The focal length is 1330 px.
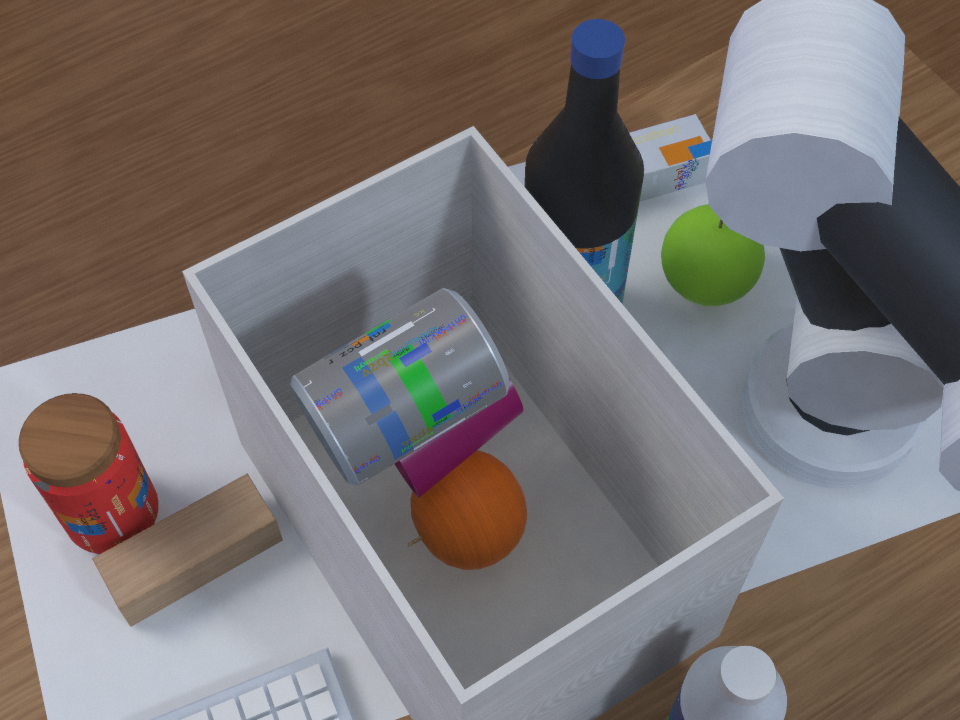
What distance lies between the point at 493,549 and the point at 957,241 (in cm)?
34.5

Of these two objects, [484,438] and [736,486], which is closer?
[736,486]

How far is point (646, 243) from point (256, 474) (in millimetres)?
353

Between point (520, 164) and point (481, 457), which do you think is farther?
point (520, 164)

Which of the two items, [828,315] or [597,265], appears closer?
[828,315]

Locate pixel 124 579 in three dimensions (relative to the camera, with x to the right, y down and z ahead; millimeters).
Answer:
(-232, 143, 869)

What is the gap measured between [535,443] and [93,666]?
0.336 meters

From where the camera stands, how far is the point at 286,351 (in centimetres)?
88.9

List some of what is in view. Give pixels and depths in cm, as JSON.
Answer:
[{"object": "can", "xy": [401, 385], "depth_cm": 74.4}, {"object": "jar", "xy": [87, 471], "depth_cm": 81.6}]

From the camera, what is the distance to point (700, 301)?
990mm

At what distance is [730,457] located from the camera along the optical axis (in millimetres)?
718

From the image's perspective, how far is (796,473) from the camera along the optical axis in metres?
0.935

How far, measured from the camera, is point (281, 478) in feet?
2.763

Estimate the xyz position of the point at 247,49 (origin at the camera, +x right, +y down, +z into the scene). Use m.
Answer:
(-0.353, -0.471, 2.023)

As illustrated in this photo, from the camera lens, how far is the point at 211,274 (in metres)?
0.779

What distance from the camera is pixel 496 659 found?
0.875 m

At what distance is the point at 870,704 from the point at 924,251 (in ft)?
1.088

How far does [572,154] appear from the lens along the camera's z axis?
810mm
